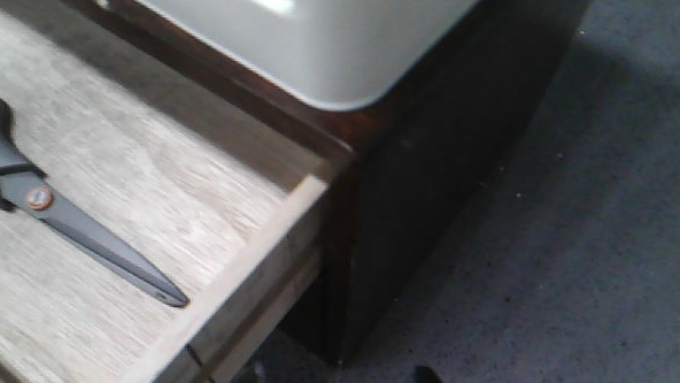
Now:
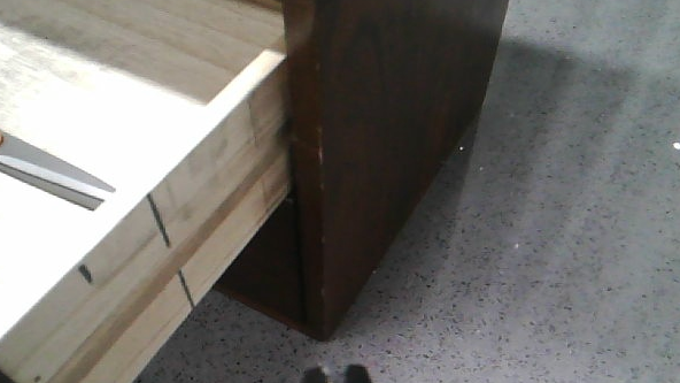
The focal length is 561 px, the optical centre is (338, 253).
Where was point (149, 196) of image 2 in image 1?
[188, 345]
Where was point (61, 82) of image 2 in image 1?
[110, 124]
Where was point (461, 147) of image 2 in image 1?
[502, 168]
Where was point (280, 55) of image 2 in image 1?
[324, 184]
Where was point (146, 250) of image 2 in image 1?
[181, 379]
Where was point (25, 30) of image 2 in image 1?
[76, 53]
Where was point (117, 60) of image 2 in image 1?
[164, 102]
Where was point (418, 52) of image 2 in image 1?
[462, 133]
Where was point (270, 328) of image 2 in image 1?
[292, 348]
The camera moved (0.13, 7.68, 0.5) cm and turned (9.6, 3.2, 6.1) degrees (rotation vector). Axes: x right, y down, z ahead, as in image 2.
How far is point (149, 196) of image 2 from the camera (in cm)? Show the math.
Match in image 1: (188, 345)
Lens distortion: small
With the camera's turn undone = (188, 345) rotated by (-9.6, -3.2, -6.1) degrees = (163, 466)
Disparity in y = 466 − 196 = 270 px
Pixels from centre = 466 − 253 = 213 px
Depth = (focal length × move down − pixels from centre × move ahead) / disparity = (561 × 7.68 − 213 × 0.5) / 270 = (4308.48 − 106.5) / 270 = 4201.98 / 270 = 15.6 cm
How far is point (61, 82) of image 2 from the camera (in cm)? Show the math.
Match in image 1: (110, 124)
Lens distortion: small
With the camera's turn undone = (110, 124) rotated by (-9.6, -3.2, -6.1) degrees = (70, 245)
Disparity in y = 245 − 82 = 163 px
Pixels from centre = 245 − 253 = -8 px
Depth = (focal length × move down − pixels from centre × move ahead) / disparity = (561 × 7.68 − (-8) × 0.5) / 163 = (4308.48 − (-4)) / 163 = 4312.48 / 163 = 26.5 cm
